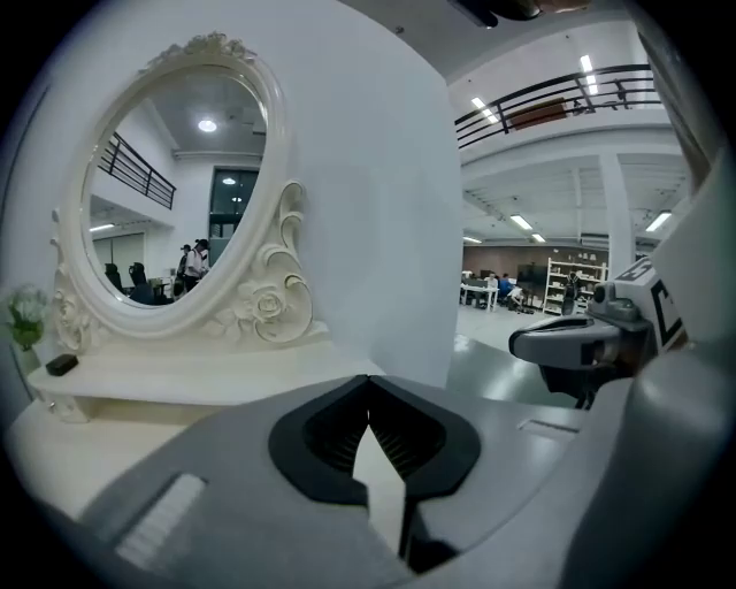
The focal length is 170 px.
Question: Tell me which of pixel (496, 228) and pixel (438, 155) sits nearer to the lens.
Answer: It looks like pixel (438, 155) is nearer.

Question: Need the closer of pixel (259, 199) and pixel (475, 176) to the camera.
Answer: The nearer one is pixel (259, 199).

Question: Need to know how much deeper pixel (507, 247) is than pixel (281, 299). Roughly is fine.
Answer: About 357 cm.

Question: How far from the camera would you say pixel (409, 308) is? Roughly is fine.
Answer: 54 cm or so.

